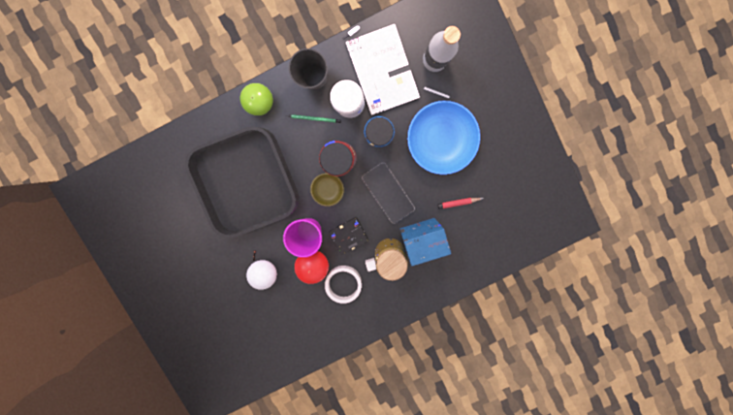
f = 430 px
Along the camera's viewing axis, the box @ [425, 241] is 37.5 in out.
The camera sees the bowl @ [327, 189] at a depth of 42.9 in.
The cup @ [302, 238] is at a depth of 43.6 in.
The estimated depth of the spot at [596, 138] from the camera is 68.2 in.
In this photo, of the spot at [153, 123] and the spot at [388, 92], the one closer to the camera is the spot at [388, 92].
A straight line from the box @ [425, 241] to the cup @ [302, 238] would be 12.9 in long.
